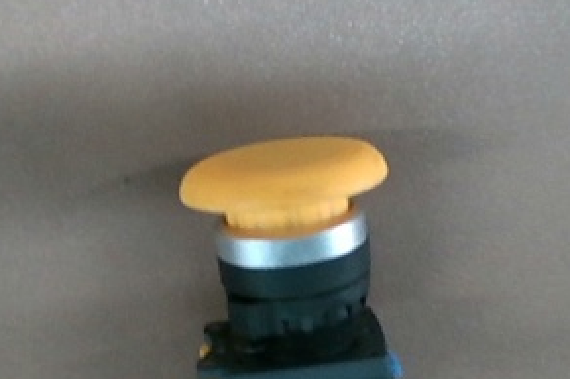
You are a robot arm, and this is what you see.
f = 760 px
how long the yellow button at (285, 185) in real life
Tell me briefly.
Estimated 3.9 centimeters.

